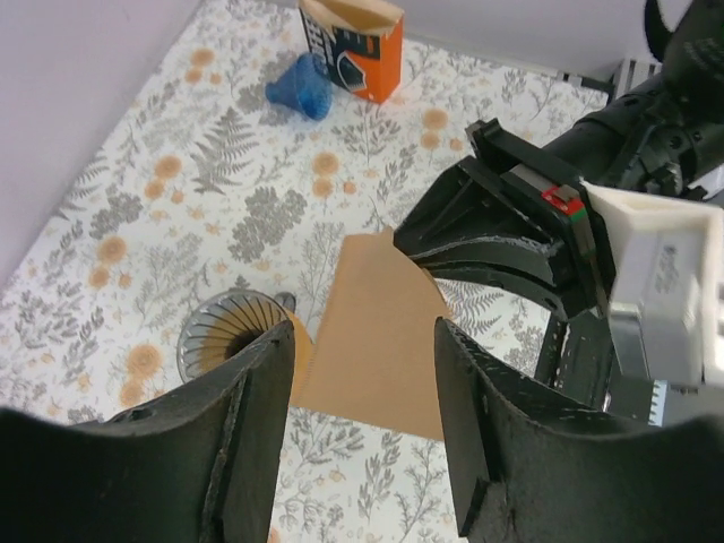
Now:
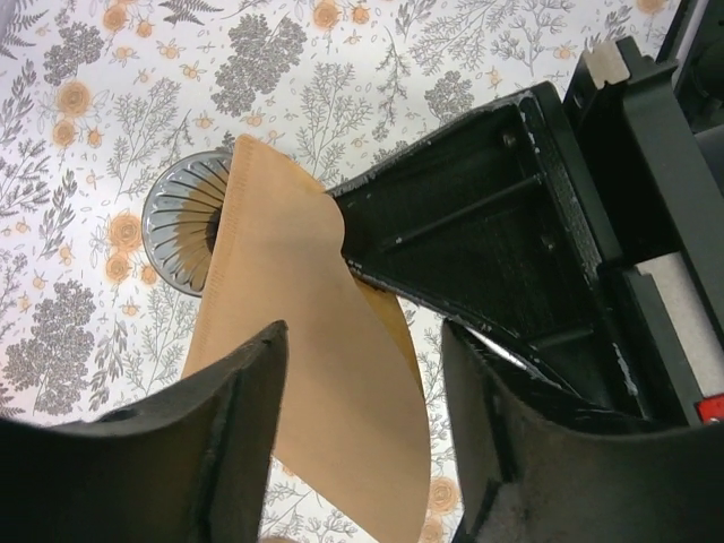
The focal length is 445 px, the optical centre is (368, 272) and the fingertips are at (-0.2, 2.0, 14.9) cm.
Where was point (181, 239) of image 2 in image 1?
[203, 362]
